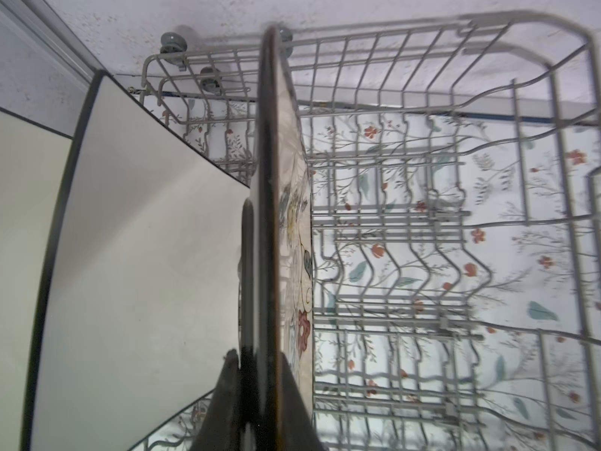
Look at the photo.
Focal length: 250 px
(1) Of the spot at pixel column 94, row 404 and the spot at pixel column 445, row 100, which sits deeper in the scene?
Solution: The spot at pixel column 445, row 100.
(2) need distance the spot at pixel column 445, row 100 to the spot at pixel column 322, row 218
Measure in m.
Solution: Best guess: 0.213 meters.
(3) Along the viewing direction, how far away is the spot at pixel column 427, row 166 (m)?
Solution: Around 0.345 meters.
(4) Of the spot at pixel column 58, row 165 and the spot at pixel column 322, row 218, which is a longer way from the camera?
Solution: That would be the spot at pixel column 322, row 218.
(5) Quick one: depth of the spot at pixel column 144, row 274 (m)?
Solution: 0.162 meters, roughly.
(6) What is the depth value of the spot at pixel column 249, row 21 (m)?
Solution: It's about 0.283 meters away.
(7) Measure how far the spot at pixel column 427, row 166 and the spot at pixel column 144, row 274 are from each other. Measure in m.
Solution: Somewhere around 0.336 meters.
